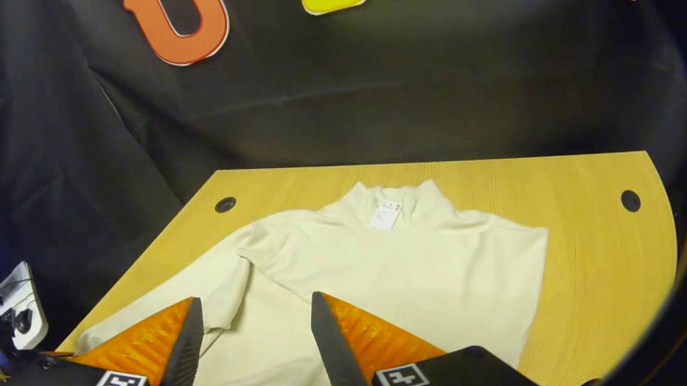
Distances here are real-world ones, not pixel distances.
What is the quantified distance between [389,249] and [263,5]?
52.5 cm

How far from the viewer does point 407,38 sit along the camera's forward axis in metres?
0.442

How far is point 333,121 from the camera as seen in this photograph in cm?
60.7

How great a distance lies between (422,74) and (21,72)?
105.5 cm

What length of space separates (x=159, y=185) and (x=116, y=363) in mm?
999

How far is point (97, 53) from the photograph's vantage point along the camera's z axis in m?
0.573

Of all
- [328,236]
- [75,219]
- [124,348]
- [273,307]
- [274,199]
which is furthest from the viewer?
[75,219]

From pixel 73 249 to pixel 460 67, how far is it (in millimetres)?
1308

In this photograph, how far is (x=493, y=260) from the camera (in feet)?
1.192

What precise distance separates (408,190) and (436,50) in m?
0.281

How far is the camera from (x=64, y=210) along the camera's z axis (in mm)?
696

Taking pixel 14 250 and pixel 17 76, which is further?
pixel 14 250

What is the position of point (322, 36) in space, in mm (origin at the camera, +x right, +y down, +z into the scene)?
(-19, -312, 475)

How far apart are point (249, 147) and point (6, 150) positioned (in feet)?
2.640

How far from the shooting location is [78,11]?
46.4cm

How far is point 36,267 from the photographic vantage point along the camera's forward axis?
632mm

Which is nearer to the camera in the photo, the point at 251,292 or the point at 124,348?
the point at 124,348

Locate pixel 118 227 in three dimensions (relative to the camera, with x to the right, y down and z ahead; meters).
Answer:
(-0.762, 0.155, 0.828)

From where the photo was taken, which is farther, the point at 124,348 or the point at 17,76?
the point at 17,76

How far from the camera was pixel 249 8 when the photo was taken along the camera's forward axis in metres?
0.451

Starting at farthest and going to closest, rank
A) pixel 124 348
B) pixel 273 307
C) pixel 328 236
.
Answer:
1. pixel 328 236
2. pixel 273 307
3. pixel 124 348

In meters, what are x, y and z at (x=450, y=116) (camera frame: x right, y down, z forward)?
(0.207, -0.152, 0.526)

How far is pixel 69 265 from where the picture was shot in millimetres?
743
